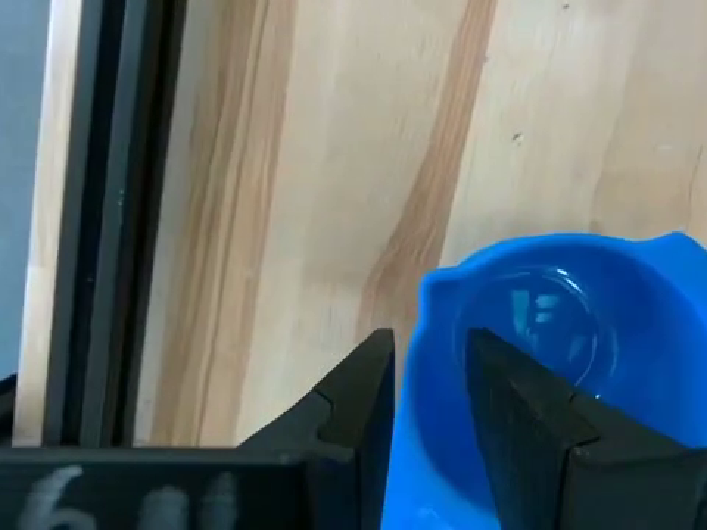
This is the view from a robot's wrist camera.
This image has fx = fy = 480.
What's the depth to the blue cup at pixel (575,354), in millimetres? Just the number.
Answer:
143
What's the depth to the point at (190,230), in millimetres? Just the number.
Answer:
167
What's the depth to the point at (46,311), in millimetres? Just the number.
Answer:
171
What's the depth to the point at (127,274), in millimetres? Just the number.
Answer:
157
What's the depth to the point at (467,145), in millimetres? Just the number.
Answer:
148
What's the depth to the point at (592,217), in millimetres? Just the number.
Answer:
145
